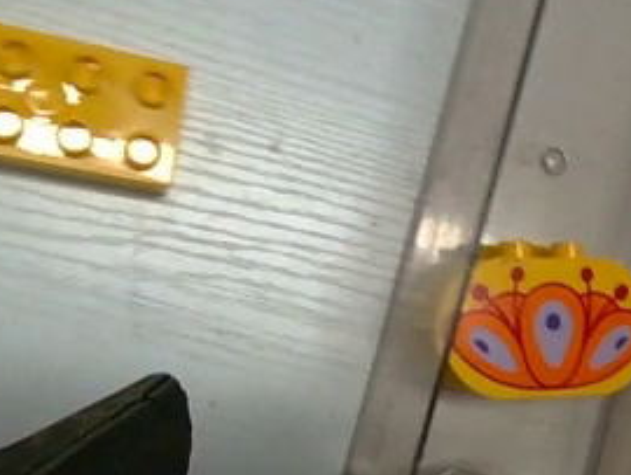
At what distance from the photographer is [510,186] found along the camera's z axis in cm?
27.9

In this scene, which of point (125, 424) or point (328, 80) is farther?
point (328, 80)

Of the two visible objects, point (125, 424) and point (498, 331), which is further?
point (498, 331)

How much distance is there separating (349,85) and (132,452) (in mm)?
164

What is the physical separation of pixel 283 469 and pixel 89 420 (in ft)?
0.463

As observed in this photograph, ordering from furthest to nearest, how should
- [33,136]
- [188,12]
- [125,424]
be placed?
[188,12] > [33,136] > [125,424]

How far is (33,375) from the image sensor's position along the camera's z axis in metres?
0.250

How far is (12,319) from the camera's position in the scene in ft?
0.822

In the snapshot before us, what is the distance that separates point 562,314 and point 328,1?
11.3 centimetres

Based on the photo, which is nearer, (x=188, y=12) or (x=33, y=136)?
(x=33, y=136)

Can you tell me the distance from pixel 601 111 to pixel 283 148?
0.338 ft

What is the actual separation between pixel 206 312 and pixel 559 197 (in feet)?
0.371

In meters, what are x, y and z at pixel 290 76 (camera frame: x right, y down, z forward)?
(-0.006, -0.045, 0.269)

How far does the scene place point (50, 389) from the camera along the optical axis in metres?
0.251

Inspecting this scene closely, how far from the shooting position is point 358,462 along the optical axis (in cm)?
26.2

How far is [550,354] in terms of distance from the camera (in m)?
0.242

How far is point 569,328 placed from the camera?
24.3cm

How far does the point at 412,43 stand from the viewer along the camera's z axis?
27.7 centimetres

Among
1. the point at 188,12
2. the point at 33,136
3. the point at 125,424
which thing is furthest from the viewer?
the point at 188,12

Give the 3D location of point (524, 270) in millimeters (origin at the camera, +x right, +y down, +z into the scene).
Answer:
(56, 9, 242)

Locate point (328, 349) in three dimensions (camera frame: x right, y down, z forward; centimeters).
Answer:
(0.4, 3.2, 26.6)

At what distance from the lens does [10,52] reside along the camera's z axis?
235 mm

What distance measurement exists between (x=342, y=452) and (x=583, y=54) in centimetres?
14.5
